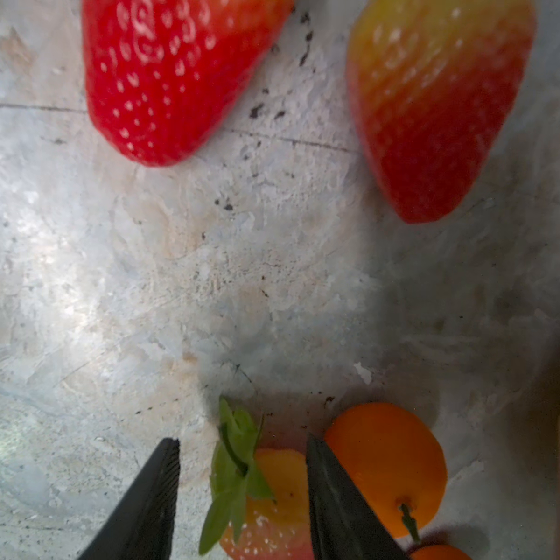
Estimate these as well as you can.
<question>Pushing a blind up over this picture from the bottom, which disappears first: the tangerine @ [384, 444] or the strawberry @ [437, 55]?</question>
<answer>the tangerine</answer>
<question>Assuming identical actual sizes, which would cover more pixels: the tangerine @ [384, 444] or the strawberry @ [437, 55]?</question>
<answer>the strawberry</answer>
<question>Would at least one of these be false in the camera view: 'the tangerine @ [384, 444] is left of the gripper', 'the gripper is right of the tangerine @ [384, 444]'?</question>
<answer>yes</answer>
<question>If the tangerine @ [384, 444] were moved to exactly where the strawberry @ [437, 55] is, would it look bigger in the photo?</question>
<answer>yes</answer>
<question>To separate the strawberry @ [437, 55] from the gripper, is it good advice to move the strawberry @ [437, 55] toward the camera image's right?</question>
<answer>yes</answer>
